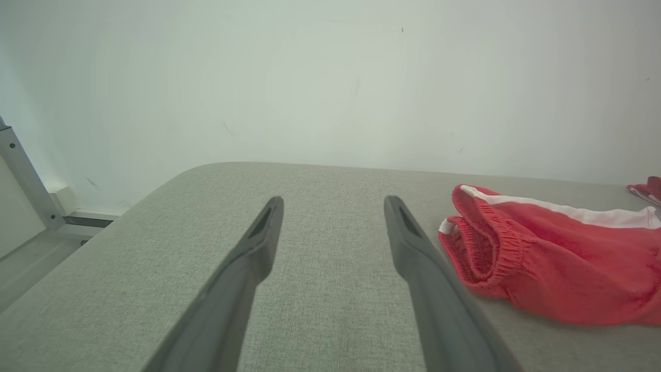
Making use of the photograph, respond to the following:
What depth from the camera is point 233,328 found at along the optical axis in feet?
0.21

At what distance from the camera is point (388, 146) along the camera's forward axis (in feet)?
2.11

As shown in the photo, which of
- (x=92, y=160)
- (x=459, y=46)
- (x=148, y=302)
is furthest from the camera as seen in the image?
(x=92, y=160)

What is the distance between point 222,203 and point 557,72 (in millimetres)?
746

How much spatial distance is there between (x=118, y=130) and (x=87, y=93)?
11.4cm

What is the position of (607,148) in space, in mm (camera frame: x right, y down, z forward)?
(705, -124, 603)

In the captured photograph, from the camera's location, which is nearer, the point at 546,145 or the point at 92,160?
the point at 546,145

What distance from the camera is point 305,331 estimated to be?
20.7 centimetres

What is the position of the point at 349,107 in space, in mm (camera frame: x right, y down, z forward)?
(47, -215, 605)

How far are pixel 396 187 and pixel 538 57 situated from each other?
0.47 metres

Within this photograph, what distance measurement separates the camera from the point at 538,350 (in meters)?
0.19

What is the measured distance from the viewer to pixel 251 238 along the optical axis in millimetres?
86

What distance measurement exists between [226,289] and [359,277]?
7.80 inches

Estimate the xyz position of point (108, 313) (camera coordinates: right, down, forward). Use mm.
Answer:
(-200, 106, 216)

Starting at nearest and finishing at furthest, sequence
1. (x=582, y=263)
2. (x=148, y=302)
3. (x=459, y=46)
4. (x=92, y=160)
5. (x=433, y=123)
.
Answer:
(x=582, y=263) < (x=148, y=302) < (x=459, y=46) < (x=433, y=123) < (x=92, y=160)

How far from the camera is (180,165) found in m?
0.70

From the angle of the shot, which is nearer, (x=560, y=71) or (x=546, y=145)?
(x=560, y=71)

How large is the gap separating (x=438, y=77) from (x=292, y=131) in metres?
0.37

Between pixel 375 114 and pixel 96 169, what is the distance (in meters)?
0.82

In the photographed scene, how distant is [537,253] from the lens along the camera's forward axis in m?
0.20

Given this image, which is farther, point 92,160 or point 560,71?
point 92,160

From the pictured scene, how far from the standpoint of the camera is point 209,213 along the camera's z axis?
1.109ft

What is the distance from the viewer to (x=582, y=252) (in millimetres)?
213
